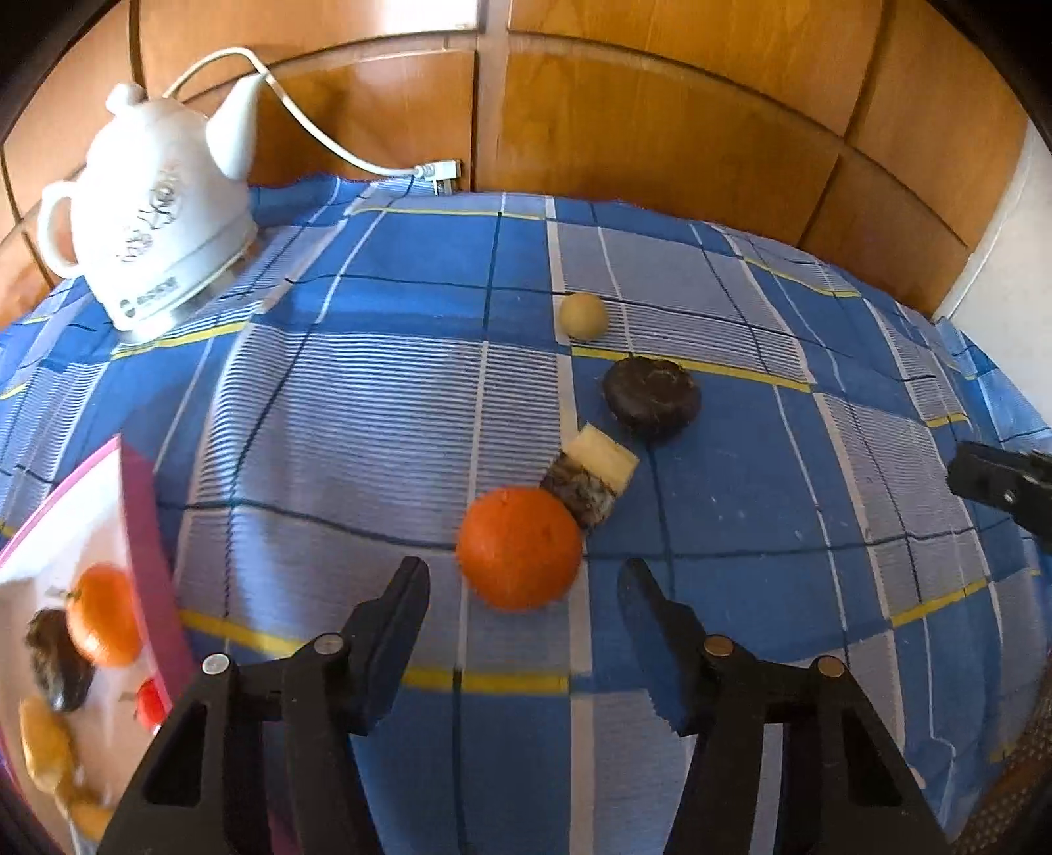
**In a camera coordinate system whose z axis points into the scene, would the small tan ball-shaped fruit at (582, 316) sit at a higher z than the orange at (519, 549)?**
yes

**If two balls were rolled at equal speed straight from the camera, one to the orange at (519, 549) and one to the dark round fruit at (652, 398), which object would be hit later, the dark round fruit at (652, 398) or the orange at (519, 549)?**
the dark round fruit

